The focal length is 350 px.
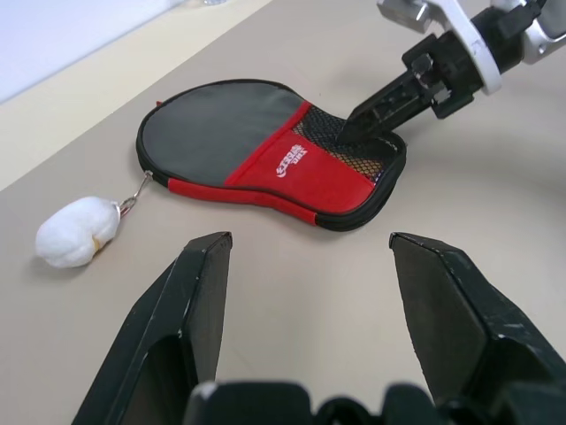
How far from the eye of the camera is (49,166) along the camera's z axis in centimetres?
34.7

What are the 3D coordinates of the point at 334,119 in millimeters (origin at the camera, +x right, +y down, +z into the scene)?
(48, -87, 321)

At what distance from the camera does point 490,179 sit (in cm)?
27.4

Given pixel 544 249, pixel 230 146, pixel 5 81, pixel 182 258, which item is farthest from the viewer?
pixel 5 81

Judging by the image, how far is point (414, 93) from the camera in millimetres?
254

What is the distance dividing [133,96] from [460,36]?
0.361m

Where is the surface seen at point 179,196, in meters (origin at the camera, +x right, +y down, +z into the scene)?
(-0.086, -0.015, 0.293)

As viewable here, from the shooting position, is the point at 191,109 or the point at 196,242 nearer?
the point at 196,242

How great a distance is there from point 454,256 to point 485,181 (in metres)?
0.235

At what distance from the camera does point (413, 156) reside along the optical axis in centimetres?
29.8

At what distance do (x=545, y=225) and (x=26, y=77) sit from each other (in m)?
0.624

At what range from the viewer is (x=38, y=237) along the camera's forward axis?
0.232 metres

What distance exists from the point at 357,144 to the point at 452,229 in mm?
102

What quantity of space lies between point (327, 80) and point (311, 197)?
182 millimetres

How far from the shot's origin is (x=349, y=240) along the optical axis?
0.249 meters

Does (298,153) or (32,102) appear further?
(32,102)

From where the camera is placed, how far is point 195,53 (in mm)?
489

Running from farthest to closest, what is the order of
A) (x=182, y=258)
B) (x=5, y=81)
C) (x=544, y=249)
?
(x=5, y=81)
(x=544, y=249)
(x=182, y=258)

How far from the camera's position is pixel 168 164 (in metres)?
0.308

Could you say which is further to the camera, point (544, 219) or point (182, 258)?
point (544, 219)

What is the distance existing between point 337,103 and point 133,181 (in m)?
0.211

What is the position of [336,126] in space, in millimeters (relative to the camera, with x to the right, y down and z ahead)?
(48, -79, 314)

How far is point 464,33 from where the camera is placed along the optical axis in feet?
0.735
